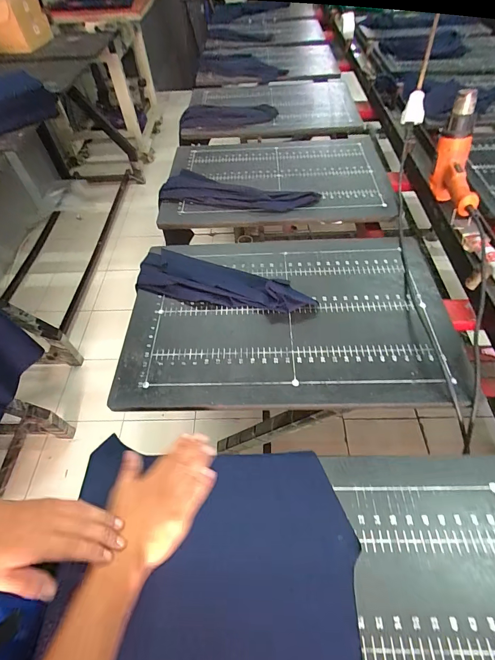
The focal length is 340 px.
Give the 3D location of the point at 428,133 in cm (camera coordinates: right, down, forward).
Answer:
(63.0, -68.3, 117.0)

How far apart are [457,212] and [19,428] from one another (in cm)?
163.4

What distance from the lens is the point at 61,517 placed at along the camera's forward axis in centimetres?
37.4

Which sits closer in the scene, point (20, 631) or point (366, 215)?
point (20, 631)

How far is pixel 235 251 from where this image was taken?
0.764 meters

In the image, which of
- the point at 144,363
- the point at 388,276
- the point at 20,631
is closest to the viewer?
the point at 20,631

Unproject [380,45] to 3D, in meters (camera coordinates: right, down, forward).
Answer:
(0.651, -1.393, 1.648)

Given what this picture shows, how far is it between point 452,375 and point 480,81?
136.6 cm

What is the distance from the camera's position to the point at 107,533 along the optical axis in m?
0.379

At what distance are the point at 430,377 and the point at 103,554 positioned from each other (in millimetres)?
518

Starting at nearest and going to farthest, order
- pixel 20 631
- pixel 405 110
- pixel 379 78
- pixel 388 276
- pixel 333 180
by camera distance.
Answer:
pixel 20 631 < pixel 388 276 < pixel 405 110 < pixel 333 180 < pixel 379 78

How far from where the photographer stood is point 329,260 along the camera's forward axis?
731 mm

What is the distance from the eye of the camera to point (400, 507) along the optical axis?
0.438m

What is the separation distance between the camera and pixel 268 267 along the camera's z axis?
727 mm

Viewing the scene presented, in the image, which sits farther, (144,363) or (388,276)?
(388,276)

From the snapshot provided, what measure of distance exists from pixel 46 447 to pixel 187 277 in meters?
1.229

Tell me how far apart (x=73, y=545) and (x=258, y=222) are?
73.2 cm

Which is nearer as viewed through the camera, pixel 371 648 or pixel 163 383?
pixel 371 648

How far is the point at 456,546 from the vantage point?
1.342ft

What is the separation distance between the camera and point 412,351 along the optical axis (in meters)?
0.579

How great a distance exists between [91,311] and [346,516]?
74.83 inches

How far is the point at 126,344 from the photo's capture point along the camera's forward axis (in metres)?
0.626

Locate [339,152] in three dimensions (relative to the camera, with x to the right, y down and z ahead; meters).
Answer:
(0.263, -0.504, 0.959)
